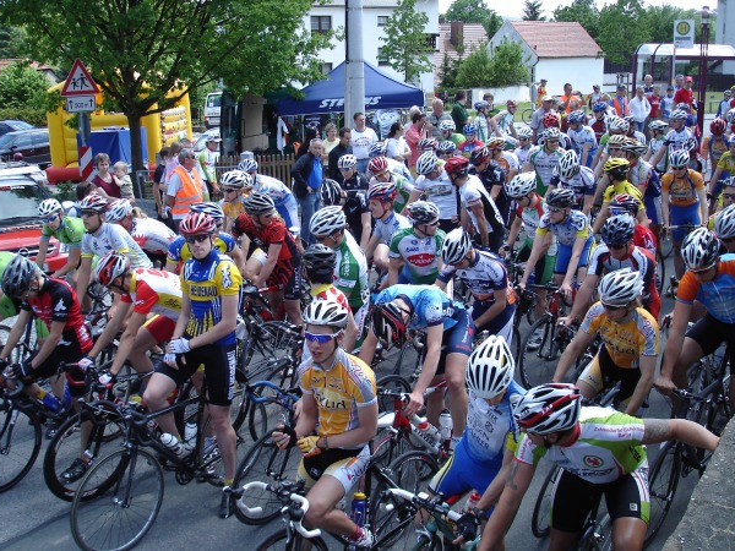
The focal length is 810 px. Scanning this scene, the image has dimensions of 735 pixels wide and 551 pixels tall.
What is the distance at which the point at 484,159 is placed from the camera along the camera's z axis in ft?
37.1

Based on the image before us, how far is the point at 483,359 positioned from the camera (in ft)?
14.9

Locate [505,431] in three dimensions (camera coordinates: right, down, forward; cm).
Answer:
(79, 90, 466)

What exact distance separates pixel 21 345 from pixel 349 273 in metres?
3.60

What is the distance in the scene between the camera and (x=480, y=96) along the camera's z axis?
61.7 m

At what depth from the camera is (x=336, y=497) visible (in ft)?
15.1

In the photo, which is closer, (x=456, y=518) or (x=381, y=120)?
(x=456, y=518)

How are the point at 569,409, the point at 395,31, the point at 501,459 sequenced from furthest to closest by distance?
the point at 395,31
the point at 501,459
the point at 569,409

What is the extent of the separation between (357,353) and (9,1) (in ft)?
38.1

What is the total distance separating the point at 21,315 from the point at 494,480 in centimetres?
458

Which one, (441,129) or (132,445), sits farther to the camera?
(441,129)

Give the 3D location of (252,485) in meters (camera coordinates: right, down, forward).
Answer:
(-0.64, 1.18, 4.52)

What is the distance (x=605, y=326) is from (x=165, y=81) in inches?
513

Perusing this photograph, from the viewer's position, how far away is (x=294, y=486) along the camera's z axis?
4658 millimetres

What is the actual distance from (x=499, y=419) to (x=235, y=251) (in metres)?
4.66

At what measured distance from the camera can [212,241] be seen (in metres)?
6.30

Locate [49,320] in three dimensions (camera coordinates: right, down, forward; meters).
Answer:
(-2.73, 0.38, 6.93)

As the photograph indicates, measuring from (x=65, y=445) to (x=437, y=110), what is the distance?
13.3 m

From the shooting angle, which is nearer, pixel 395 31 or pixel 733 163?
pixel 733 163

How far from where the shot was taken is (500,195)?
11.9m

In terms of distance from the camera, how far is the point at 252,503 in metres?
5.81

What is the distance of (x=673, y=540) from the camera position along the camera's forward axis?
3271 millimetres

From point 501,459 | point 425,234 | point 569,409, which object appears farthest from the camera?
point 425,234
